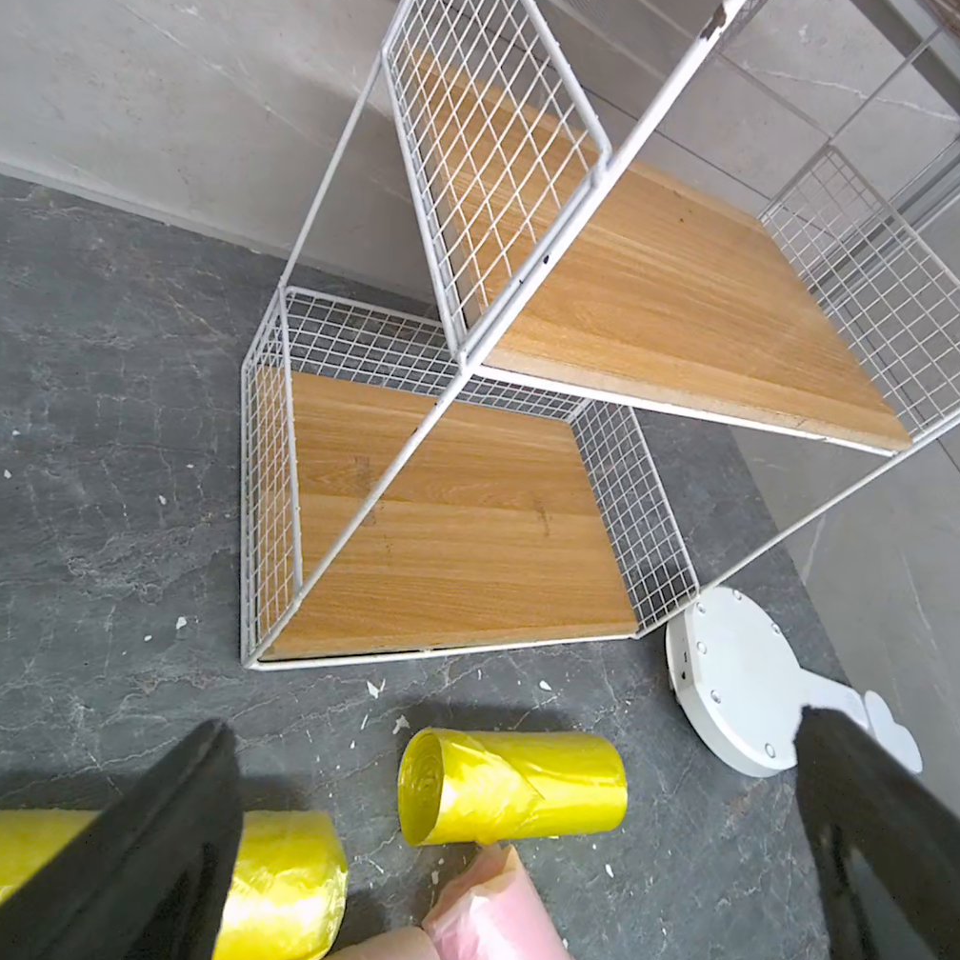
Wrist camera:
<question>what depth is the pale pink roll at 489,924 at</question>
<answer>30.0 cm</answer>
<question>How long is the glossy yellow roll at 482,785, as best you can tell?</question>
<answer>13.2 cm</answer>
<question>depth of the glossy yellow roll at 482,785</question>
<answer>32.5 cm</answer>
